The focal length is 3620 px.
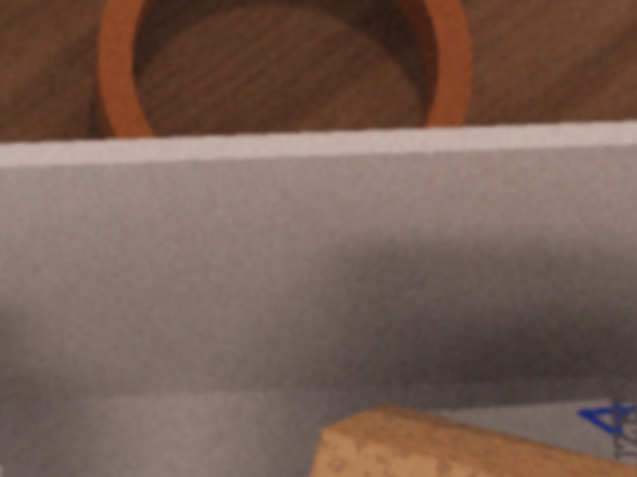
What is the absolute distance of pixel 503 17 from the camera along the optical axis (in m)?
0.926

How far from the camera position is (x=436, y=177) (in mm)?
704

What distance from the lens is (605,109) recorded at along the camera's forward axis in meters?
0.922

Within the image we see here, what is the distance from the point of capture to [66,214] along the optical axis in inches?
28.10
